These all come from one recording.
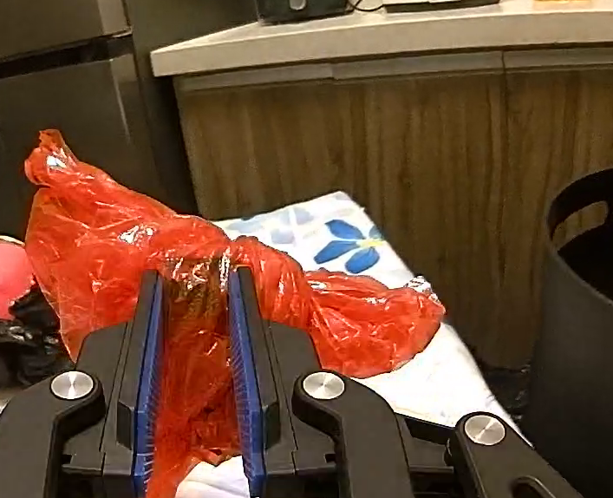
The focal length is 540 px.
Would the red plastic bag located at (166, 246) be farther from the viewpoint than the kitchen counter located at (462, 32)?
No.
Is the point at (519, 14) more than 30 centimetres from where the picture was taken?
Yes.
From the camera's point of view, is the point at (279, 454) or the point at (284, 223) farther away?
point at (284, 223)
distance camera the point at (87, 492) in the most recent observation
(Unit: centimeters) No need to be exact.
7
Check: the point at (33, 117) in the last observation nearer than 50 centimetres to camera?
No.
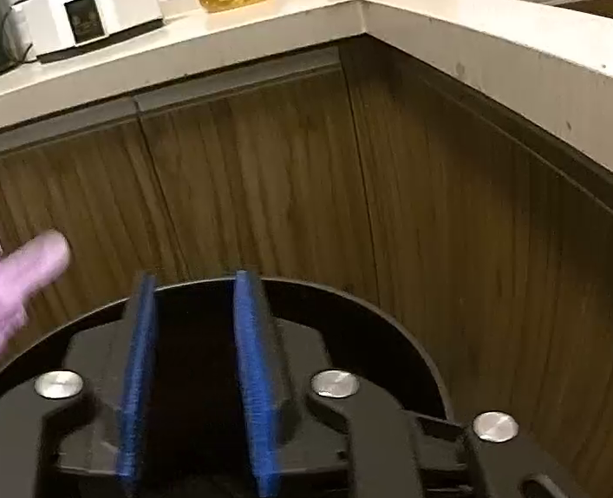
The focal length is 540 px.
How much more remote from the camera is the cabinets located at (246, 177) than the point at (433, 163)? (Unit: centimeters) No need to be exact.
13
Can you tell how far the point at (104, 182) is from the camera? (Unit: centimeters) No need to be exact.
73
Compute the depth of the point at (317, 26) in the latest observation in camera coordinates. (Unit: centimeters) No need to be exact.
66
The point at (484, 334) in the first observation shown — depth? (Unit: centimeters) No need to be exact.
102
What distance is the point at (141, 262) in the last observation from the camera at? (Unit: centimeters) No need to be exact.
81
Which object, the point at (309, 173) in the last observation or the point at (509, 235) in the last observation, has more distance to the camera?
point at (309, 173) in the last observation
